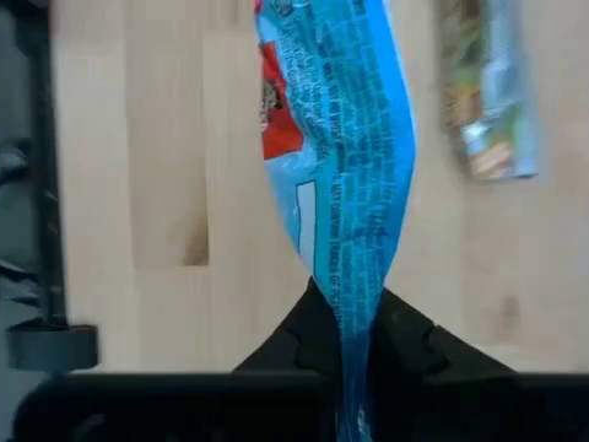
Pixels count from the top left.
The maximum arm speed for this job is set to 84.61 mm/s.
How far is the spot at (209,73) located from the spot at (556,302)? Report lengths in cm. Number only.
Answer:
22.7
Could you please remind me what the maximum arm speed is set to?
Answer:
The maximum arm speed is set to 84.61 mm/s.
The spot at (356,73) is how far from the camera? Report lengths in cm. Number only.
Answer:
7.4
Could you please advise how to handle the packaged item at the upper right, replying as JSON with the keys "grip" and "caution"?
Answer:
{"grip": "pinch gently across the narrow sides", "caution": "avoid squeezing hard, as the wrapper or its contents could be damaged"}
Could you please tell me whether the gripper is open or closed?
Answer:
Closed on an item
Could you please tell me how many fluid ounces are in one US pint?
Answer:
There are 16 US fluid ounces in one US pint.
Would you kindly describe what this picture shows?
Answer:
A black gripper holds a bright blue printed packet above a light wooden surface, with another multicoloured packet lying at the upper right.
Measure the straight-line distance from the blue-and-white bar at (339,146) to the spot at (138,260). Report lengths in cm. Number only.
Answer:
19.5
